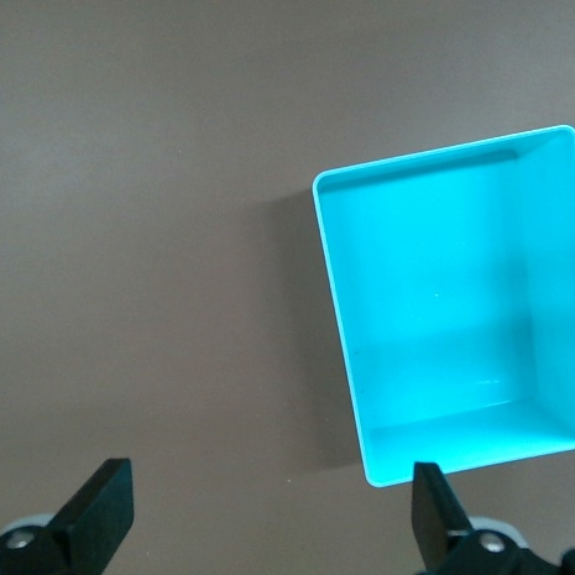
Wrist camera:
What direction, left or right, puts the gripper in line with the turquoise bin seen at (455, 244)? Use a full sentence.

To line up with the turquoise bin, the gripper must shift right.

In the approach direction, what's the distance between the fingertips and the turquoise bin? (Unit: centimetres) No need to be exact. Use a full sentence.

The turquoise bin lies ahead of the gripper tips, along the gripper axis, by 38cm.

